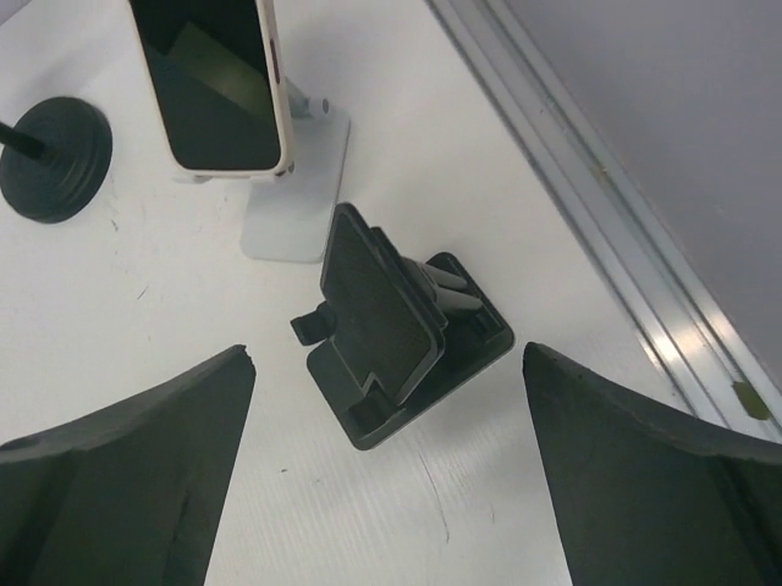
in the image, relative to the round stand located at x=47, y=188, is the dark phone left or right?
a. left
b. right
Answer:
b. right
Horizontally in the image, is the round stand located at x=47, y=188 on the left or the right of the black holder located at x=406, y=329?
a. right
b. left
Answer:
b. left
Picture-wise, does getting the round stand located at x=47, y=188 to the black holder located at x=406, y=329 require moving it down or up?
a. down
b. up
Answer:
a. down
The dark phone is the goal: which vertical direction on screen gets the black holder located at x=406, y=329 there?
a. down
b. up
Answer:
b. up
